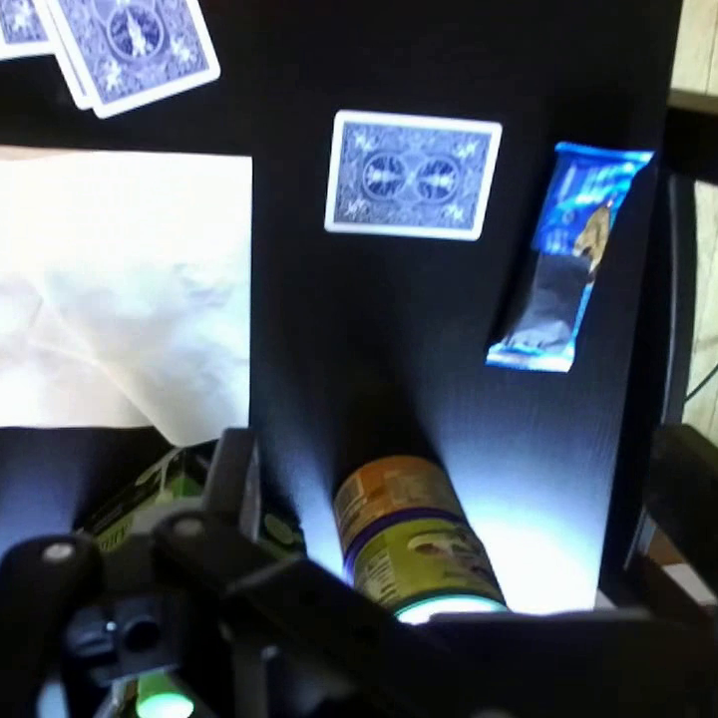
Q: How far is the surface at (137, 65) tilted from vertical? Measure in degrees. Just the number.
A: 82
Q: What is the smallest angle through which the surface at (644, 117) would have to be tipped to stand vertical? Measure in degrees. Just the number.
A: 90
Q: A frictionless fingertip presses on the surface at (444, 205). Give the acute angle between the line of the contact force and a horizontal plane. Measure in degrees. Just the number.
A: 90
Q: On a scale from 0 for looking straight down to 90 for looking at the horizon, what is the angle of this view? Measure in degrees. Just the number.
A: 30
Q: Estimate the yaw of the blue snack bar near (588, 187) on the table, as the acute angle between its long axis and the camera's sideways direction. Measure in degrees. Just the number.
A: 79
